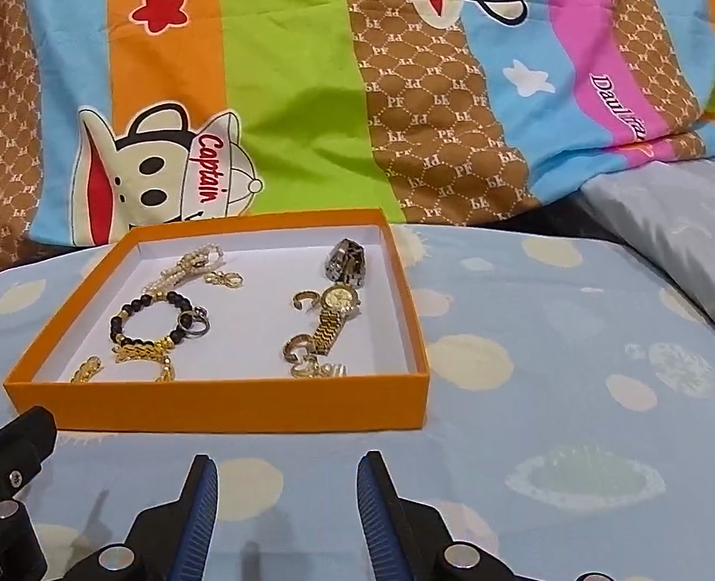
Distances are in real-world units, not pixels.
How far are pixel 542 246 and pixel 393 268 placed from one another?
0.494ft

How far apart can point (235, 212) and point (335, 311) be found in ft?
0.761

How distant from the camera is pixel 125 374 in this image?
0.779ft

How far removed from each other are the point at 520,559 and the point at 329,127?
17.53 inches

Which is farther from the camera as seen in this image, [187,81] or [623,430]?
[187,81]

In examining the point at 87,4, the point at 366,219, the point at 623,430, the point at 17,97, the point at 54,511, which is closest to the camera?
the point at 54,511

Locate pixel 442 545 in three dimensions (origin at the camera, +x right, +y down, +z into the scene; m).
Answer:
(0.018, 0.048, 0.081)

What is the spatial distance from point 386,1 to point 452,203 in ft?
0.859

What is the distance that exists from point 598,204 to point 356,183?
0.248 m

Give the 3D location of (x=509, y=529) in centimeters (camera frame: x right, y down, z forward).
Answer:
(6.1, 8.7, 15.4)

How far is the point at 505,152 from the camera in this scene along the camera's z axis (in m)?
0.436

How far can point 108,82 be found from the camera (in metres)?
0.434

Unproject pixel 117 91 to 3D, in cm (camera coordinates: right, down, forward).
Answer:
(-25.3, -23.2, 43.8)

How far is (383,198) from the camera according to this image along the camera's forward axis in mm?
479

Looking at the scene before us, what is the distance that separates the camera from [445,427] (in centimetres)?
20.2

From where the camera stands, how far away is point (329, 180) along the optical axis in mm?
487

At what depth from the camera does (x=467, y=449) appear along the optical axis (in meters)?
0.189

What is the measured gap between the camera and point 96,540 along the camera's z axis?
145 mm

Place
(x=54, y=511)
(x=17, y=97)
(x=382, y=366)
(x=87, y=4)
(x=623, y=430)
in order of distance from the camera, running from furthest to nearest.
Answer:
1. (x=17, y=97)
2. (x=87, y=4)
3. (x=382, y=366)
4. (x=623, y=430)
5. (x=54, y=511)

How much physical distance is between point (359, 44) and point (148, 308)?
378 mm

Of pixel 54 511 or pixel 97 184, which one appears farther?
pixel 97 184

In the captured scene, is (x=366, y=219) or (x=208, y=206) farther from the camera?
(x=208, y=206)

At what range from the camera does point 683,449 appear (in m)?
0.178
